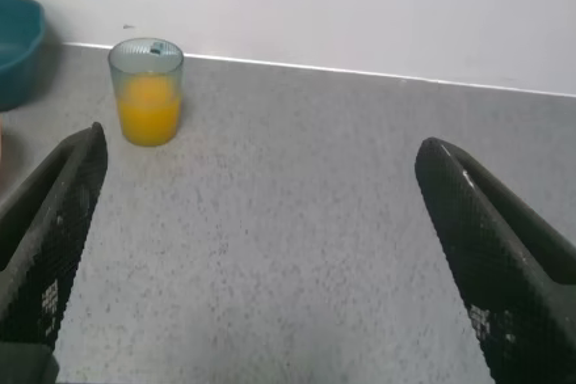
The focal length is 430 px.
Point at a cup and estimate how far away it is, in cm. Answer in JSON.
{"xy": [147, 91], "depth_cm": 46.7}
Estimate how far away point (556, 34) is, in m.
0.634
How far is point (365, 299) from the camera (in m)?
0.402
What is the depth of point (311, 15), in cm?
63.7
